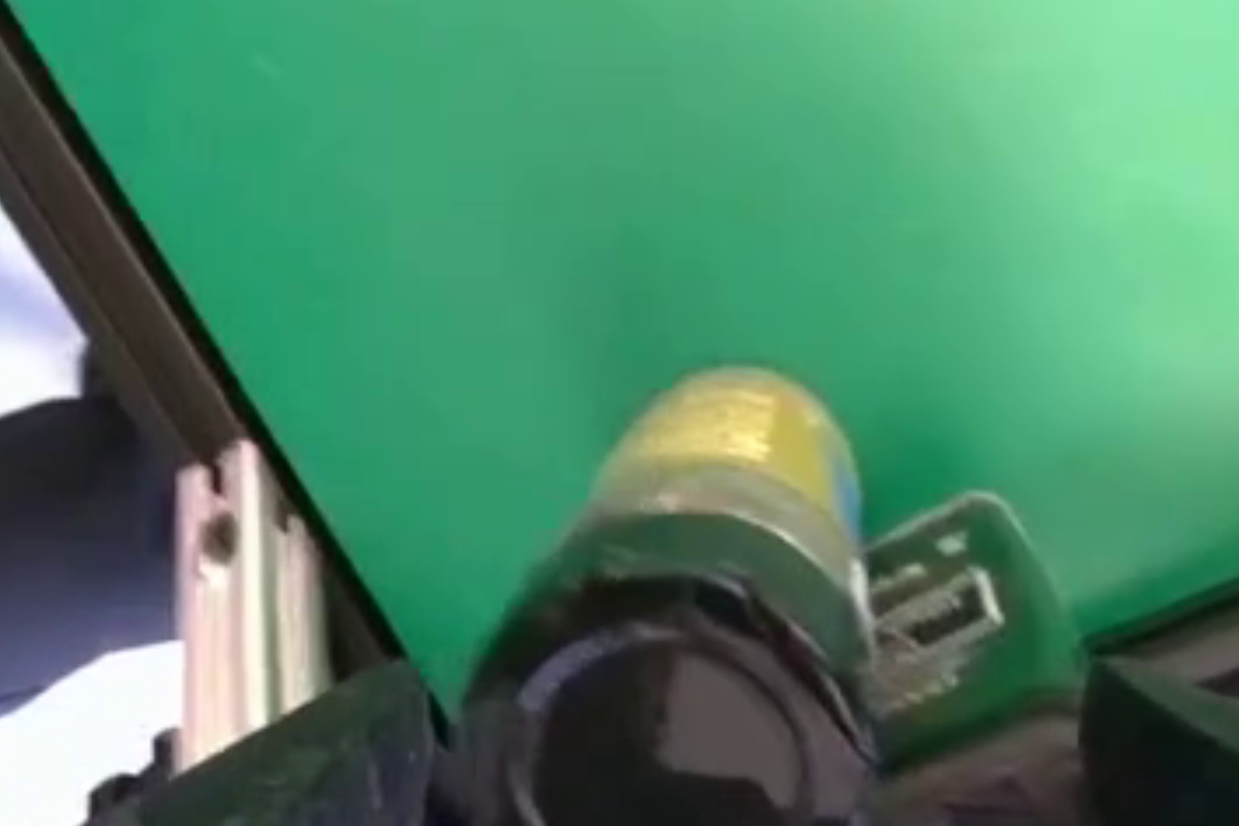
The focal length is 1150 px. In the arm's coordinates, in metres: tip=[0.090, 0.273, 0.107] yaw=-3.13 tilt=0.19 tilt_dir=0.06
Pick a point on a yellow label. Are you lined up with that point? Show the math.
Yellow label: pixel (750, 432)
Spot straight below the gripper: (790, 653)
Offset right in the picture ≈ -0.012 m
Offset up in the picture ≈ 0.007 m
Picture right, in the arm's axes = (cos(yaw), sin(yaw)) = (cos(-3.13), sin(-3.13)) = (-1.000, -0.012)
Picture up, in the arm's axes = (-sin(yaw), cos(yaw)) = (0.012, -1.000)
Move = offset right × picture right + offset up × picture up = -0.012 × (-1.000, -0.012) + 0.007 × (0.012, -1.000) = (0.012, -0.007) m
Goal = tip + move = (0.090, 0.273) + (0.012, -0.007) = (0.102, 0.266) m
Distance to move = √(0.012² + (-0.007)²) = 0.014 m
Lined up (within 0.02 m)? 0.014 < 0.02, so yes
